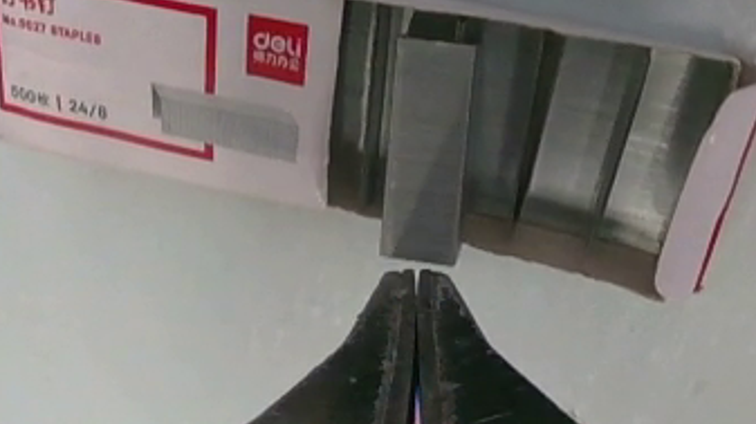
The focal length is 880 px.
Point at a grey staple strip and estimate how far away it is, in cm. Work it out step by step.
Location: (427, 158)
Opposite edges: (389, 148), (465, 154)
Apparent size = √((465 - 389)² + (154 - 148)²) = 76 px
Real size ≈ 1.2 cm
Distance = focal length × real size / apparent size = 880 × 1.2 / 76 = 13.9 cm
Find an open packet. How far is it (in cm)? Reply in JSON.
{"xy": [346, 108], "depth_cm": 13.8}
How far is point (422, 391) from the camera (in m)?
0.095
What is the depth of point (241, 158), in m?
0.145
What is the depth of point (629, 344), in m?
0.158
